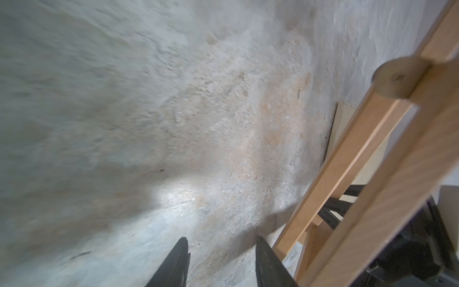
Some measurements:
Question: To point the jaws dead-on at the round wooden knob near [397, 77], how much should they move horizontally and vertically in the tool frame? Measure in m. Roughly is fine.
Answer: To line the gripper up with the round wooden knob near [397, 77] in its own frame, it should move 0.08 meters to the right and 0.08 meters up.

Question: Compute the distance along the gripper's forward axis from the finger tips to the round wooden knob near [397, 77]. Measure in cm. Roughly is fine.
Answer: About 2 centimeters, forward only.

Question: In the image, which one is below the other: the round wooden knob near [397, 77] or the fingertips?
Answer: In the image, the fingertips are below the round wooden knob near [397, 77].

